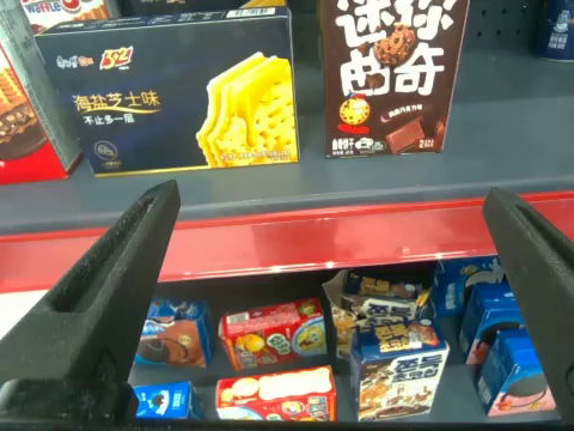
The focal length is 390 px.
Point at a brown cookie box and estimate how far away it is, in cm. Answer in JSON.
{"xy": [394, 72], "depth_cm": 26.3}
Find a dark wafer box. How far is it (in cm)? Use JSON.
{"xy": [169, 90], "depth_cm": 26.0}
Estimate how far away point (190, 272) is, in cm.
26.1
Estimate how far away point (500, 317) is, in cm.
50.8
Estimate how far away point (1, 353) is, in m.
0.067
